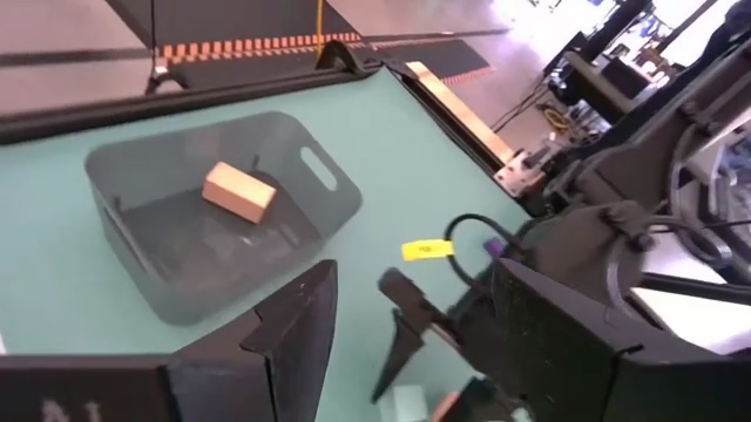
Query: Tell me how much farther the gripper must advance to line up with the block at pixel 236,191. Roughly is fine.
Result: The block at pixel 236,191: 26 cm.
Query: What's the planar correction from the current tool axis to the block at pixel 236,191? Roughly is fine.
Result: You'd move 15 cm left and 5 cm down.
